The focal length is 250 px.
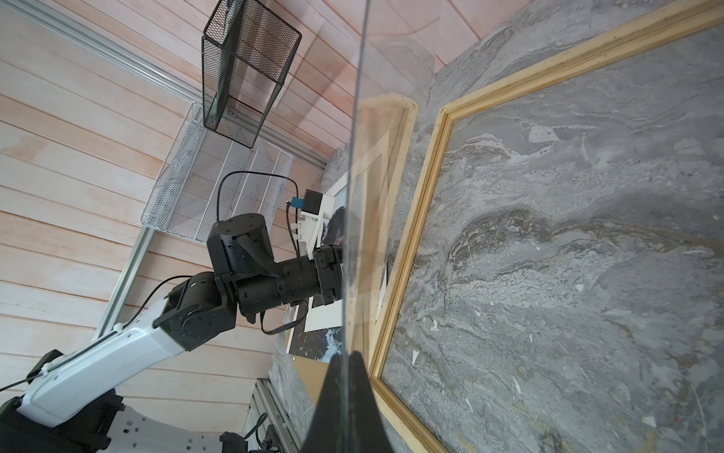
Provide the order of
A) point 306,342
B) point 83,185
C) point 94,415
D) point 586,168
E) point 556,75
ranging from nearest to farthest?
1. point 586,168
2. point 556,75
3. point 94,415
4. point 306,342
5. point 83,185

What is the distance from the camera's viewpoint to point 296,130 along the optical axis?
2.776 ft

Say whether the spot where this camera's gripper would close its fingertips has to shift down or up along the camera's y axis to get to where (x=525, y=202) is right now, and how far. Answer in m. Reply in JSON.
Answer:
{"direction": "up", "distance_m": 0.071}

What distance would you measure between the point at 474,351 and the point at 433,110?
385mm

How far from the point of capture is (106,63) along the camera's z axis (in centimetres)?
70.3

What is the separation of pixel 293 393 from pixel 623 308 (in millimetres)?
592

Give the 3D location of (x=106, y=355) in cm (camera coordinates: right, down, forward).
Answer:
(-28.2, 14.8, 29.8)

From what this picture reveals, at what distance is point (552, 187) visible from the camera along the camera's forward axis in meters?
0.258

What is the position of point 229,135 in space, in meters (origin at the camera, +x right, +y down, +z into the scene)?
(-0.318, -0.223, 0.699)

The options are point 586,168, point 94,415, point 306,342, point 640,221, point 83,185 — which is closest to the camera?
point 640,221

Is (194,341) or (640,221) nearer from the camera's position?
(640,221)

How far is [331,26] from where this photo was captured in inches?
19.26

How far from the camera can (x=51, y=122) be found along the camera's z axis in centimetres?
64.1

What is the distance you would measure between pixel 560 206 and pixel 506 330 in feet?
0.414

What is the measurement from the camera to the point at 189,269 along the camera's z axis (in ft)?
2.479

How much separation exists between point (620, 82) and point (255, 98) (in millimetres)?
718

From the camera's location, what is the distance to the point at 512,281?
262mm

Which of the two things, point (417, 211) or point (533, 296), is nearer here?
point (533, 296)

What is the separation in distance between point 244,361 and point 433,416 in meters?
0.696

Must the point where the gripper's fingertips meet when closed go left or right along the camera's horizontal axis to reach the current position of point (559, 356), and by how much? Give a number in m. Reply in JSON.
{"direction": "right", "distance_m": 0.182}

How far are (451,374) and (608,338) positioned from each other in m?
0.145

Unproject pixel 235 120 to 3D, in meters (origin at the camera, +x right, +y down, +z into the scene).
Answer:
(-0.302, -0.261, 0.701)

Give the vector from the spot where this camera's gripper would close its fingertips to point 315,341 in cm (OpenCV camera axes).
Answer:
(-6.3, 19.8, 46.7)

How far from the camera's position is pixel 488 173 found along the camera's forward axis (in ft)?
1.077

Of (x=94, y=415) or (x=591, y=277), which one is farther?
(x=94, y=415)

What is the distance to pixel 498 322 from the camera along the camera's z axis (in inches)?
10.25

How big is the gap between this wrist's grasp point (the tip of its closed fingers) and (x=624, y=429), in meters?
0.222
